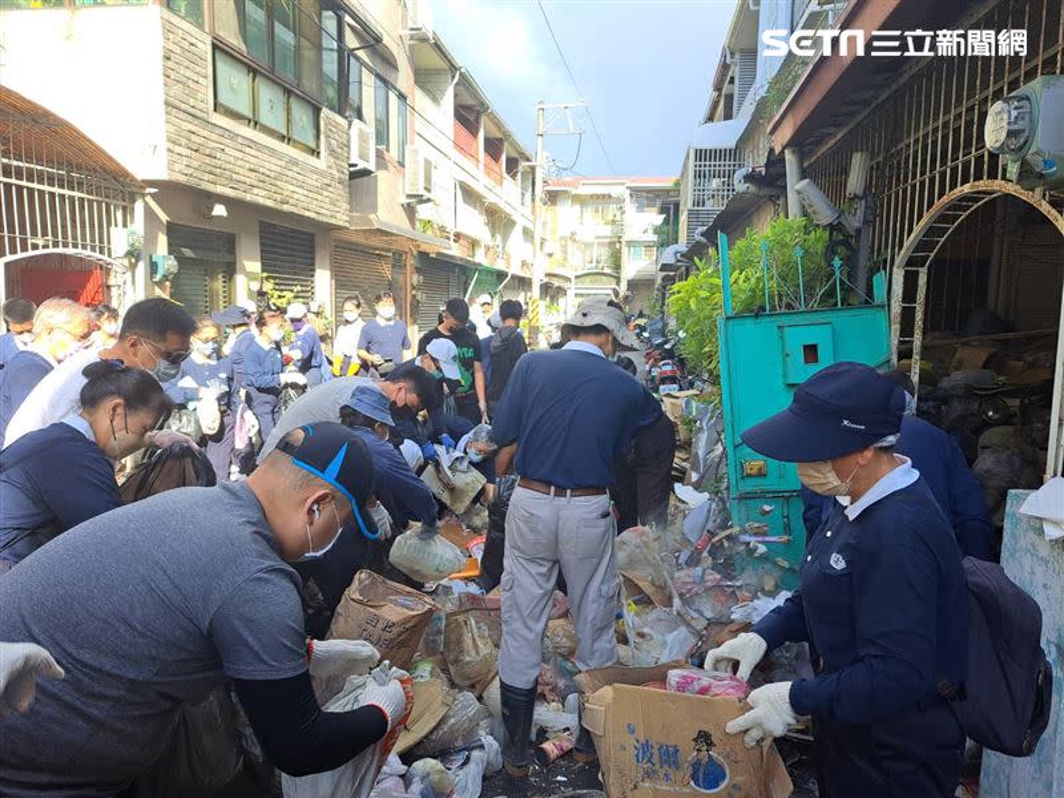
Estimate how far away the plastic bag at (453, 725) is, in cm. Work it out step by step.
Edges: (468, 691), (414, 758)
Actual size ≈ 37.8 cm
Apparent size = √((468 - 414)² + (758 - 691)²) = 86 px
Focal length ≈ 720 px
Distance = focal length · actual size / apparent size = 720 · 37.8 / 86 = 316.5 cm
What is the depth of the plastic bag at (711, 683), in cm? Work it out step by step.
Edges: (665, 678), (748, 688)
Actual size ≈ 26.5 cm
Apparent size = √((748 - 665)² + (688 - 678)²) = 84 px
Distance = focal length · actual size / apparent size = 720 · 26.5 / 84 = 227.1 cm
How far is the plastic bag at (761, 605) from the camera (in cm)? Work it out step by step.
Edges: (731, 619), (792, 593)
Actual size ≈ 34.8 cm
Apparent size = √((792 - 731)² + (619 - 593)²) = 66 px
Distance = focal length · actual size / apparent size = 720 · 34.8 / 66 = 379.6 cm
